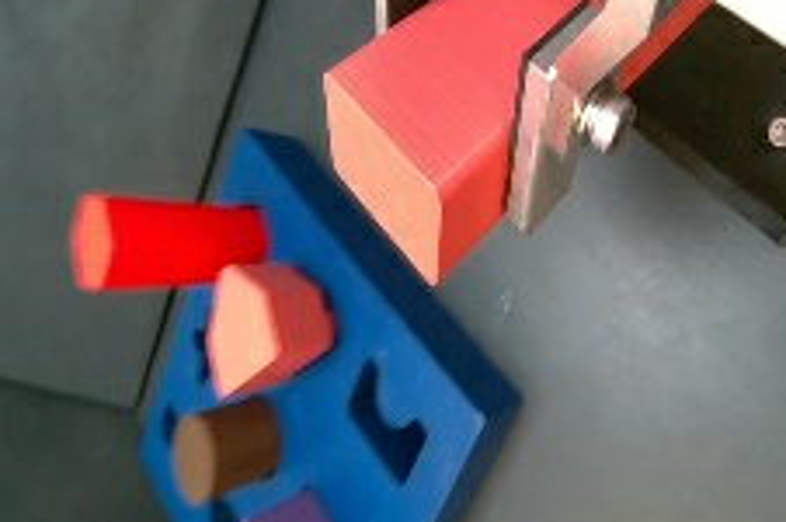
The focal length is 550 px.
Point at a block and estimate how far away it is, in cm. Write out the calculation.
Location: (269, 321)
Edges: (210, 330), (332, 330)
Size in the image = 332 − 210 = 122 px
Actual size ≈ 6.8 cm
Depth = focal length × actual size ÷ size in the image = 550 × 6.8 ÷ 122 = 30.7 cm
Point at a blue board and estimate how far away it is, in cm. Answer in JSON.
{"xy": [422, 391], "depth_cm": 29.3}
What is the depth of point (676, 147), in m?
0.219
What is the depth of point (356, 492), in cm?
31.7
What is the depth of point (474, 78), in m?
0.131
